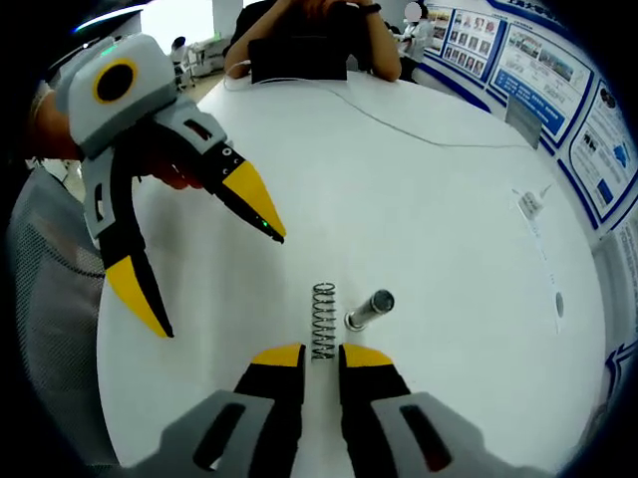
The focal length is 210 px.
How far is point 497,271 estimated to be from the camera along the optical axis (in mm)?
168

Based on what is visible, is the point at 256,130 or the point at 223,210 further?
the point at 256,130

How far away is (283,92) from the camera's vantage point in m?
0.33

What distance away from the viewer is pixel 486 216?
0.671 ft

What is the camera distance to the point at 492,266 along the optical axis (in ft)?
0.56

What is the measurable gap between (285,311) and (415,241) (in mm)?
125

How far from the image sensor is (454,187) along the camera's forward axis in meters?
0.22

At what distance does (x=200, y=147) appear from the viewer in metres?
0.10

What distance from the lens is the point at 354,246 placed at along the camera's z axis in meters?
0.17

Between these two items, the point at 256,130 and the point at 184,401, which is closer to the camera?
the point at 184,401

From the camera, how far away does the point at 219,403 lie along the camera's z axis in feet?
0.15

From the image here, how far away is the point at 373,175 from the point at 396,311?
0.466 feet

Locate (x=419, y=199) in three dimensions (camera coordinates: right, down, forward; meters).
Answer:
(0.102, -0.050, 0.202)

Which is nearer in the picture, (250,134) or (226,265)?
(226,265)

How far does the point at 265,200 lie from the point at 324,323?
89 millimetres

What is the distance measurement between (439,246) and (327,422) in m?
0.17

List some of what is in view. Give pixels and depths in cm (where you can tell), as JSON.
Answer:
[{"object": "pin", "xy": [369, 309], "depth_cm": 9.5}, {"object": "spring", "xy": [322, 317], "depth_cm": 14.0}, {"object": "person", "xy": [383, 48]}]

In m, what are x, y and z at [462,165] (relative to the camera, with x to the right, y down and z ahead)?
(0.210, -0.122, 0.250)
